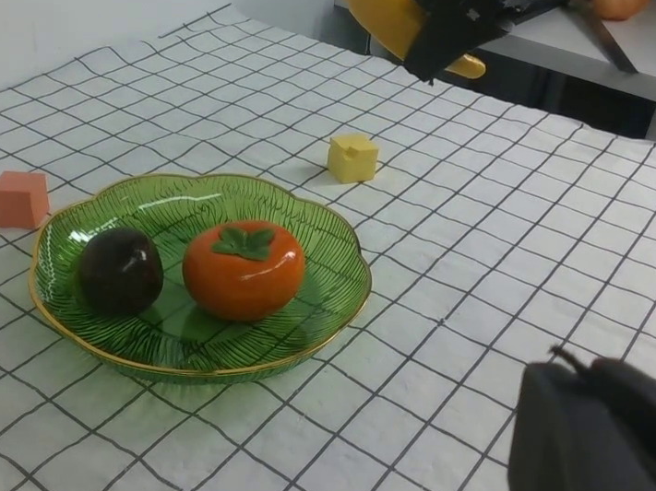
If a bug swapped left and right in a detector, which object would it wrongly call the right one, the round orange persimmon at (243, 255) or the mangosteen at (120, 267)? Answer: the mangosteen
If the mangosteen at (120, 267) stays put and the round orange persimmon at (243, 255) is nudged so they touch, which way is the round orange persimmon at (243, 255) nudged, left or right, as the camera sees it? Answer: left
